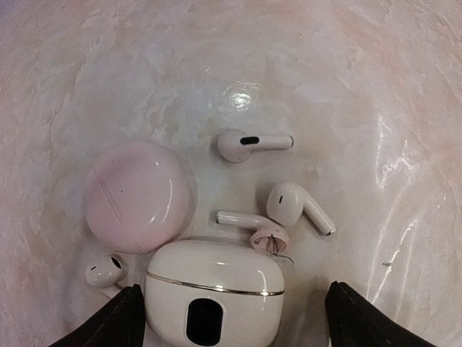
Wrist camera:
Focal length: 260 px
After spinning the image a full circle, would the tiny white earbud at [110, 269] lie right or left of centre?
left
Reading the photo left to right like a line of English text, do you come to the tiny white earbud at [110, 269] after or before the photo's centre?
before
